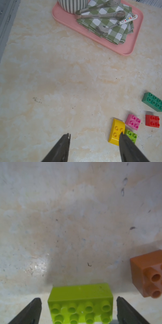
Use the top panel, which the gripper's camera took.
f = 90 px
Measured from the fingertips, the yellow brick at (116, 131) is 176 millimeters away.
